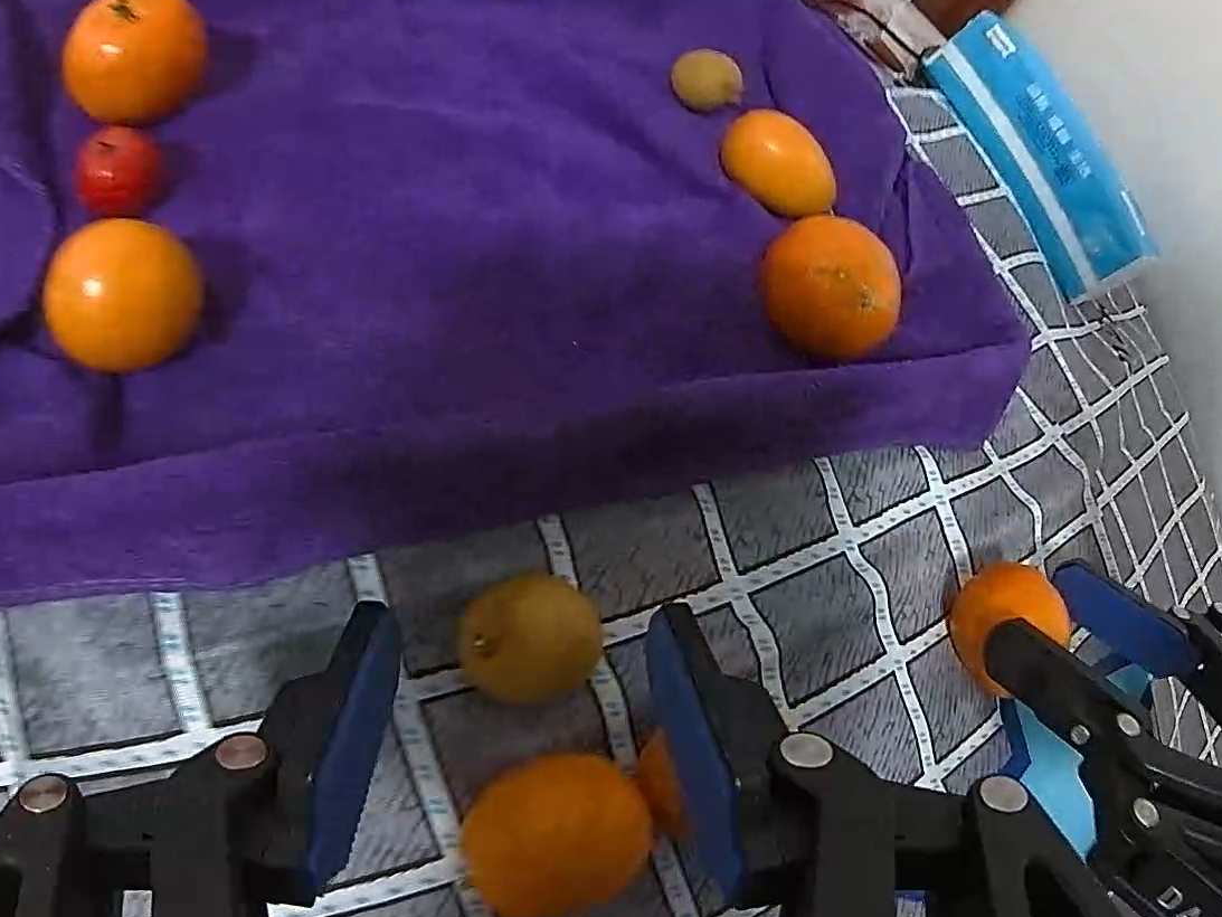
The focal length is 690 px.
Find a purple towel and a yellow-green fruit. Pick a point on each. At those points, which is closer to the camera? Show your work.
Purple towel: pixel (424, 294), depth ~ 16.4 cm
Yellow-green fruit: pixel (524, 658), depth ~ 12.2 cm
Depths: 12.2 < 16.4
Answer: yellow-green fruit
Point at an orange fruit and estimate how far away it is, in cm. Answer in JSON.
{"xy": [555, 833], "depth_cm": 10.6}
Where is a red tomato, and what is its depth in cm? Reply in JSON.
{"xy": [119, 170], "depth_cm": 13.8}
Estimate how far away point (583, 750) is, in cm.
13.6
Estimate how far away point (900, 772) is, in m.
0.151
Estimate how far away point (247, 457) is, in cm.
10.5
